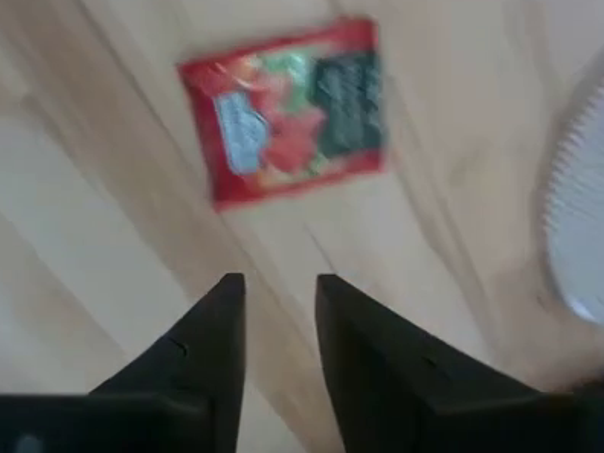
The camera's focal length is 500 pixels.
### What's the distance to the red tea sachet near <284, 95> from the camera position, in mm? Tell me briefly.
The z-distance from the camera to the red tea sachet near <284, 95> is 196 millimeters.

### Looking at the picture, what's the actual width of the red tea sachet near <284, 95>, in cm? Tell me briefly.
In reality, the red tea sachet near <284, 95> is 7.5 centimeters wide.

